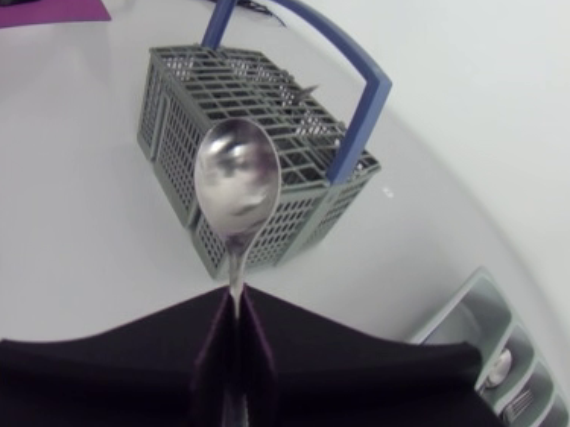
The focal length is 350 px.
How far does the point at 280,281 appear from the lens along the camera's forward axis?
33.5 cm

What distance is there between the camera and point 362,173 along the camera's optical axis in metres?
0.306

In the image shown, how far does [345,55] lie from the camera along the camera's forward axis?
0.735 ft

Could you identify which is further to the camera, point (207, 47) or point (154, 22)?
point (154, 22)

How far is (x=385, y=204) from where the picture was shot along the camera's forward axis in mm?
506

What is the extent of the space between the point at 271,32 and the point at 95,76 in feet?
1.934

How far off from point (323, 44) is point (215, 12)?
26.73 inches

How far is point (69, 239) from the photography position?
264 mm

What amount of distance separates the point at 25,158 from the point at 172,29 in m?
0.509

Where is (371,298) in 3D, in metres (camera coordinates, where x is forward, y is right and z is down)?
(0.368, 0.097, 0.094)

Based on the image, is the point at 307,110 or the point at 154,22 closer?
the point at 307,110

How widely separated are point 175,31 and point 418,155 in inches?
23.19

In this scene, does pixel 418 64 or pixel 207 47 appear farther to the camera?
pixel 418 64

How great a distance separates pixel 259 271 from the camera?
333 mm

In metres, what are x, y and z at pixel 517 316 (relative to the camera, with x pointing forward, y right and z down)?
(0.363, 0.308, 0.134)

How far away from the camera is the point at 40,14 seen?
0.513 m

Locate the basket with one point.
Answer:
[269,139]

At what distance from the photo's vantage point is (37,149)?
1.009 feet
